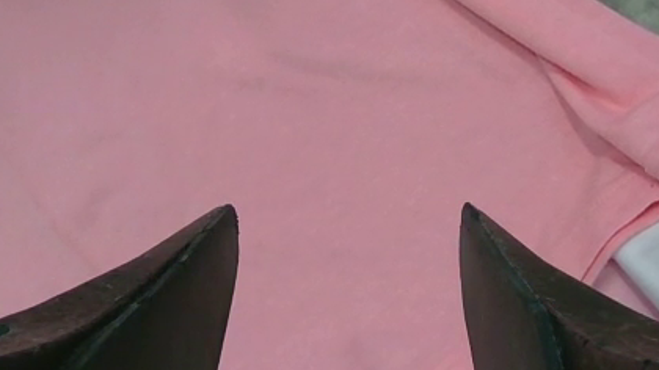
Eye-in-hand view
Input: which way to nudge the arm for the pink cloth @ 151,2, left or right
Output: left
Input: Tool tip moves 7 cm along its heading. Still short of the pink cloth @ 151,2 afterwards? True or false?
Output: true
